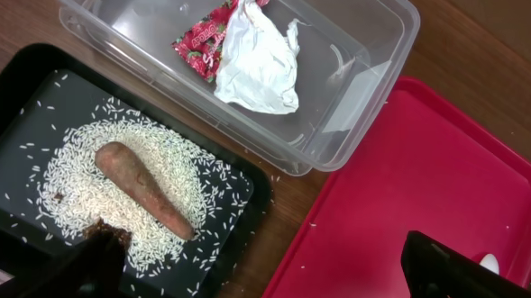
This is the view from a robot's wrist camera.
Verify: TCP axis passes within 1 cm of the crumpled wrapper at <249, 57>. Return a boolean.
false
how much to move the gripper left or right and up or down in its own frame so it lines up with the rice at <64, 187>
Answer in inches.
left 7.8 in and down 3.8 in
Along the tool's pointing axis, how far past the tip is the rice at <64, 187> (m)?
0.171 m
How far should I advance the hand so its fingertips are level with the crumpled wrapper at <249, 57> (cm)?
24.2 cm
